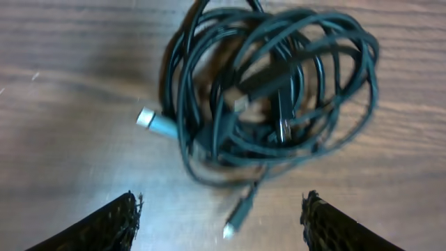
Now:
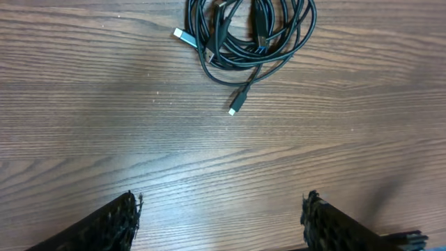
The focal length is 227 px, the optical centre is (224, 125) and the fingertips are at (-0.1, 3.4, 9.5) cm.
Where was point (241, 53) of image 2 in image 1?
[249, 145]
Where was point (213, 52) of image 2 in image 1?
[206, 150]
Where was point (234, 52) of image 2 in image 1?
[239, 144]
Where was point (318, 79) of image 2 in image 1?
[348, 169]
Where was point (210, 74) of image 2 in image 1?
[198, 176]
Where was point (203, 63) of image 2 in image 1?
[188, 161]
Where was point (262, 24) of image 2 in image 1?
[287, 100]
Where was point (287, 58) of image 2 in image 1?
[316, 150]
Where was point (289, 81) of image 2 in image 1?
[310, 172]
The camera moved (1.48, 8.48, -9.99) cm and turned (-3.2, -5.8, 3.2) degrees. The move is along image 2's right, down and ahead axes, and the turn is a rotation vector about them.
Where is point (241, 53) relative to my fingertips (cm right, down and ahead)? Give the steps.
In image 1: (249, 145)
Lens distortion: small
With the camera's turn undone = (249, 145) rotated by (3.2, 5.8, -3.2) degrees = (273, 130)
Disparity in y = 130 - 53 = 77 px
Pixels from centre = 130 - 125 = 5 px
Depth = (focal length * move down - pixels from centre * move ahead) / disparity = (227 * 8.48 - 5 * (-9.99)) / 77 = (1924.96 - (-49.95)) / 77 = 1974.91 / 77 = 25.6 cm
Right of the camera = (x - centre x) * depth / focal length = (241 - 224) * 25.6 / 227 = 1.9 cm
Down from the camera = (y - centre y) * depth / focal length = (53 - 125) * 25.6 / 227 = -8.1 cm
From the fingertips = (right, down, depth) - fingertips = (1.9, -8.1, 25.6) - (-0.1, 3.4, 9.5) = (2.0, -11.5, 16.1) cm
Between the fingers? no
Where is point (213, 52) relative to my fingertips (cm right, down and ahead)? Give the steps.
In image 1: (206, 150)
Lens distortion: small
With the camera's turn undone = (206, 150) rotated by (3.2, 5.8, -3.2) degrees = (230, 137)
Disparity in y = 137 - 52 = 85 px
Pixels from centre = 137 - 125 = 12 px
Depth = (focal length * move down - pixels from centre * move ahead) / disparity = (227 * 8.48 - 12 * (-9.99)) / 85 = (1924.96 - (-119.88)) / 85 = 2044.84 / 85 = 24.1 cm
Right of the camera = (x - centre x) * depth / focal length = (213 - 224) * 24.1 / 227 = -1.2 cm
Down from the camera = (y - centre y) * depth / focal length = (52 - 125) * 24.1 / 227 = -7.8 cm
From the fingertips = (right, down, depth) - fingertips = (-1.2, -7.8, 24.1) - (-0.1, 3.4, 9.5) = (-1.1, -11.2, 14.6) cm
Between the fingers? no
